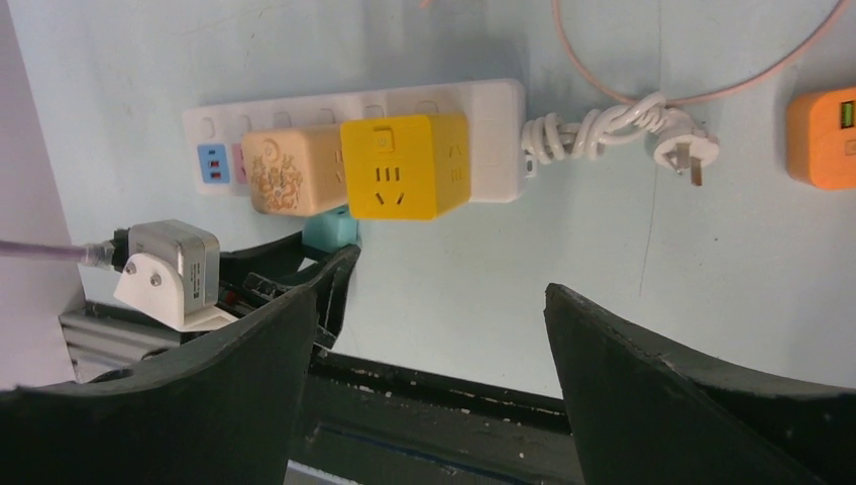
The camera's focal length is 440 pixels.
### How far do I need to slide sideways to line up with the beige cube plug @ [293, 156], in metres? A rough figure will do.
0.09 m left

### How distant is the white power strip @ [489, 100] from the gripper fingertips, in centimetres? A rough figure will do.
17 cm

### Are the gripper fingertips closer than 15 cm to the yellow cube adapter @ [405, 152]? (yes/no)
Yes

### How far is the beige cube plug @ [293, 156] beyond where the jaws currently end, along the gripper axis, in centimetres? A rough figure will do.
13 cm

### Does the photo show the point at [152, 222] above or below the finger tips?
Above

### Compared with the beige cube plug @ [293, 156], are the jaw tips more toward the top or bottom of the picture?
Bottom

